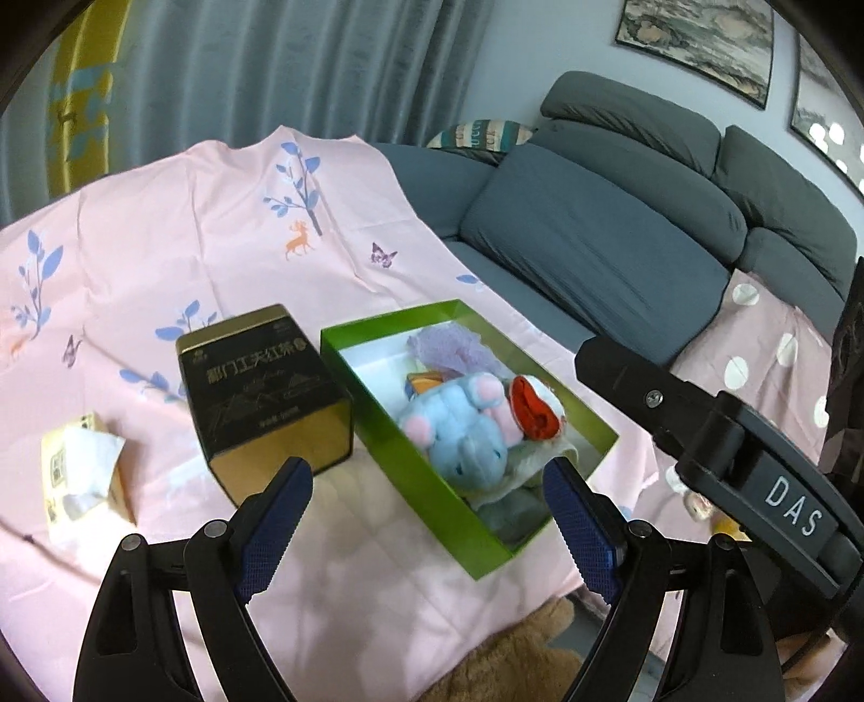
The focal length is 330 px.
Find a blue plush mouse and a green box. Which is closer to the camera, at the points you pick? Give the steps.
Blue plush mouse: at (445, 420), depth ≈ 25.5 cm
Green box: at (448, 518), depth ≈ 22.9 cm
Comparison: 22.9 < 25.5
Closer to the camera: green box
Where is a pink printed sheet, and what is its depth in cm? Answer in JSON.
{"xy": [211, 233], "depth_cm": 46.3}
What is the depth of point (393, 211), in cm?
63.6
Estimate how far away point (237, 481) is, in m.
0.209
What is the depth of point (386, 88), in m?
0.887
